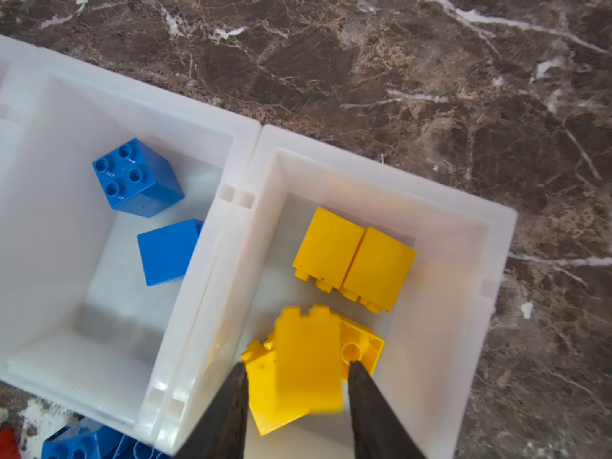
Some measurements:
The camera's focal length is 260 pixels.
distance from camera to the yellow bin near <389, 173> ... 11.6 cm
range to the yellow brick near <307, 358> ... 12.7 cm
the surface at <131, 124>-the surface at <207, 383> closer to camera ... the surface at <207, 383>
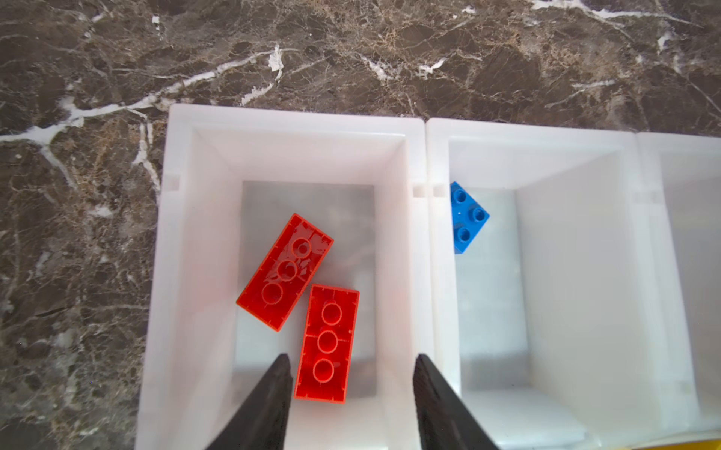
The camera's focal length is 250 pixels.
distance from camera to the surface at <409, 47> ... 22.3 cm
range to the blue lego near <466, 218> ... 16.1 cm
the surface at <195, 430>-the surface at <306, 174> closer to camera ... the surface at <195, 430>
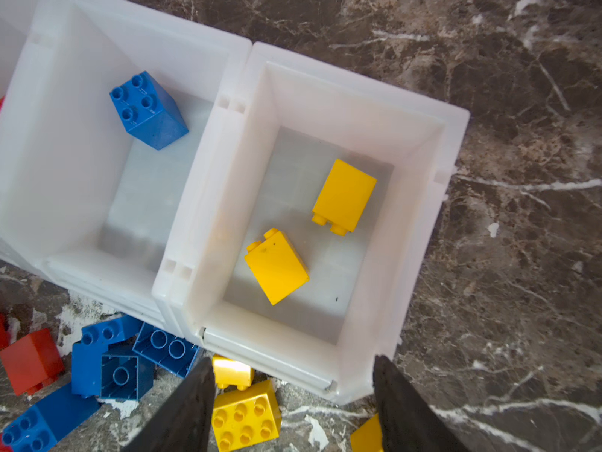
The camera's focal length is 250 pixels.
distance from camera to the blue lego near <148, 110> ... 17.4 cm
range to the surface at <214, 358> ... 19.7 cm
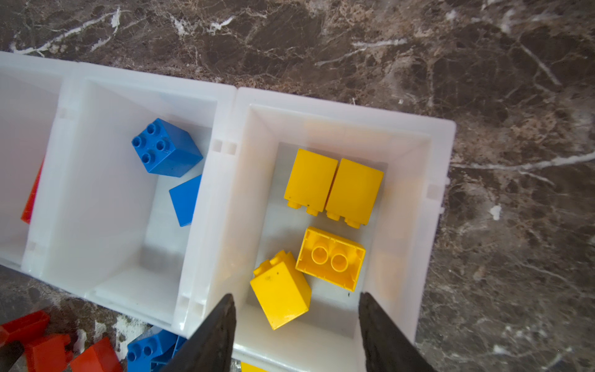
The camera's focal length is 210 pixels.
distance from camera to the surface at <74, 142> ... 14.3 cm
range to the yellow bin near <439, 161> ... 10.5 cm
